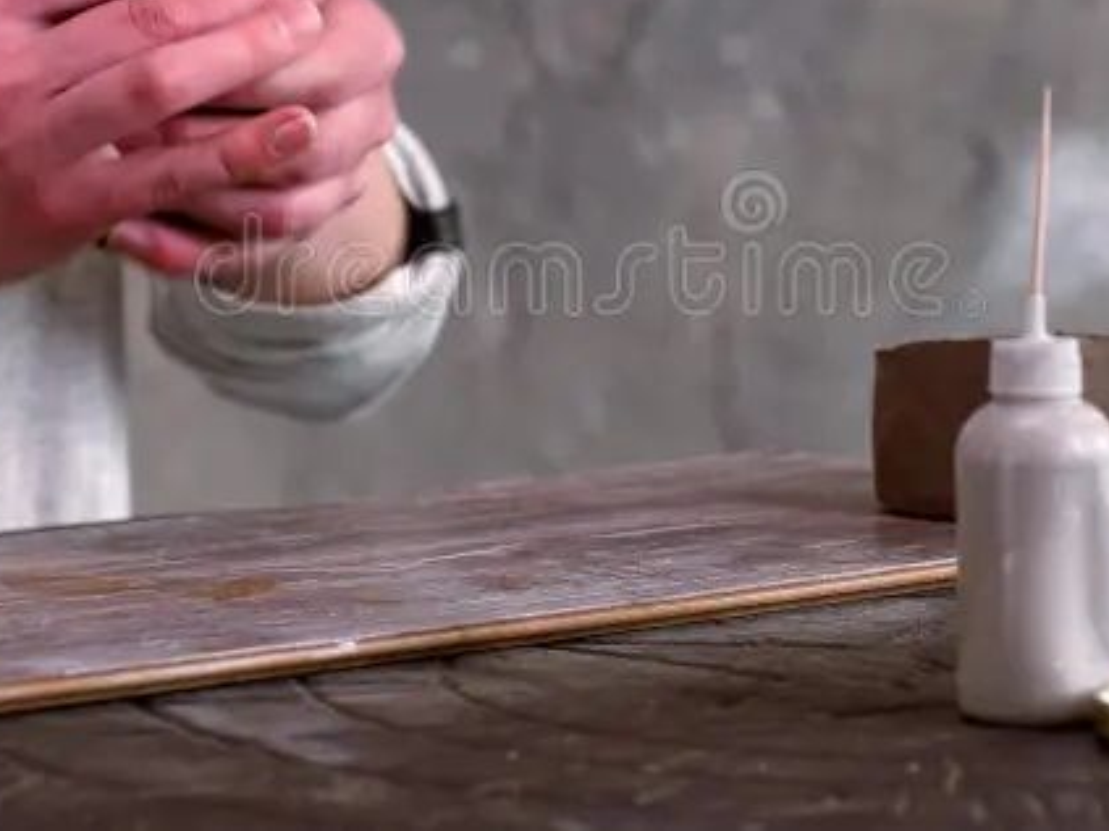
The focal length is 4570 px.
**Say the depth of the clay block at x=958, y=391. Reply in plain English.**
The clay block at x=958, y=391 appears at a camera distance of 139.4 cm.

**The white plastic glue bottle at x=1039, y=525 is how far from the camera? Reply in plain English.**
The z-distance from the camera to the white plastic glue bottle at x=1039, y=525 is 112.8 cm.

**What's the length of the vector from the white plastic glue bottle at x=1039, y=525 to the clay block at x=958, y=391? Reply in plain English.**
The real-world distance between the white plastic glue bottle at x=1039, y=525 and the clay block at x=958, y=391 is approximately 26.7 cm.

